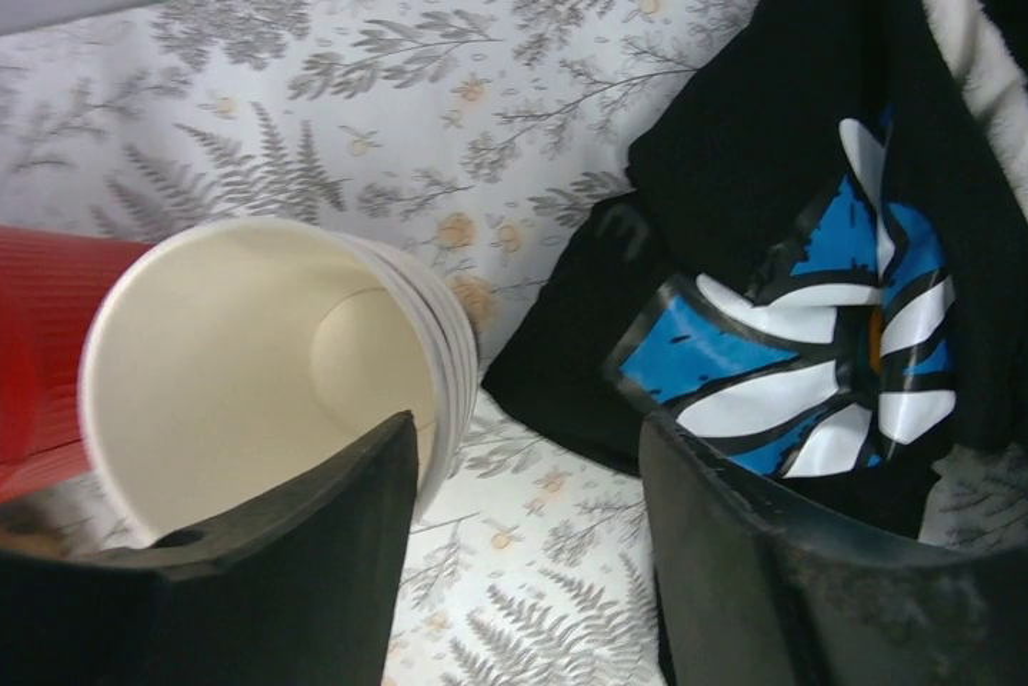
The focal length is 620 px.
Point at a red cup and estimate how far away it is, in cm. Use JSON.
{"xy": [19, 282], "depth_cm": 20.0}
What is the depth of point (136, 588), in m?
0.045
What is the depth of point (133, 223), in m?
0.323
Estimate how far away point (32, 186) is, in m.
0.325
